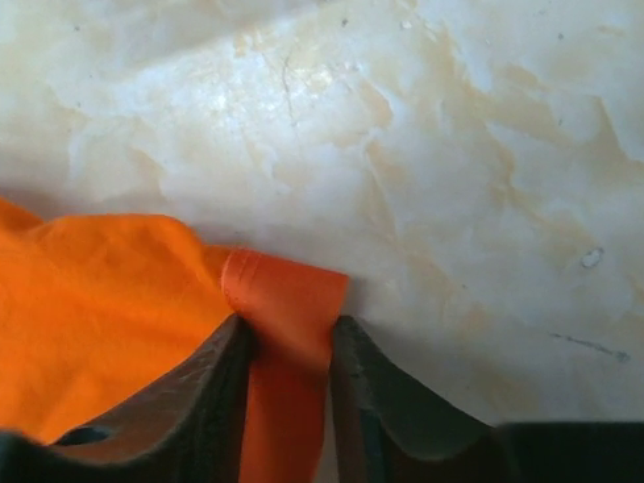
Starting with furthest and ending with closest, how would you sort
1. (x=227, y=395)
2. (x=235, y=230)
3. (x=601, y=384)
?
(x=235, y=230) > (x=601, y=384) > (x=227, y=395)

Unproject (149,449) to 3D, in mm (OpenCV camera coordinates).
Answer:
(-19, 22, 61)

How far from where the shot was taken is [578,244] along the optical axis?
146 millimetres

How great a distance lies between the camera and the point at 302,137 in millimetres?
162

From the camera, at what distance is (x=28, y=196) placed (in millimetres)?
176

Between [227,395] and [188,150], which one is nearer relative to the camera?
[227,395]

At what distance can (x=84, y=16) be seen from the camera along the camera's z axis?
0.181m

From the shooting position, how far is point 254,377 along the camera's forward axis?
14.9cm

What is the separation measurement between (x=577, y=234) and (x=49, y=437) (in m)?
0.154

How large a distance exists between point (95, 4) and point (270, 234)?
0.096m

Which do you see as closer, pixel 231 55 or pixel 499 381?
pixel 499 381

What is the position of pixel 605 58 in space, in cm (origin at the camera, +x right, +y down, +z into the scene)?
(7.4, -4.8, 15.1)

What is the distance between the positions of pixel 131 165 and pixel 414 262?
0.292ft

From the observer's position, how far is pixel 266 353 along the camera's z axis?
14.6 cm

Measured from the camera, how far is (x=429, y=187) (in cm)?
15.4

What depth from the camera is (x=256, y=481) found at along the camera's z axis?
146 mm

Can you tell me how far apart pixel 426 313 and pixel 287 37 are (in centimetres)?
8.9

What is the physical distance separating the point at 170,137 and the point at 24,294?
63 millimetres

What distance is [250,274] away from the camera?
0.470 ft

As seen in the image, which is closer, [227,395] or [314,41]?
[227,395]

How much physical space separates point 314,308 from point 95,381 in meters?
0.067

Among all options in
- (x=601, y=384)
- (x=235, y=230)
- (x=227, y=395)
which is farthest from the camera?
(x=235, y=230)

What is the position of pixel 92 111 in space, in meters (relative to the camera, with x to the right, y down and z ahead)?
(-0.071, -0.041, 0.176)
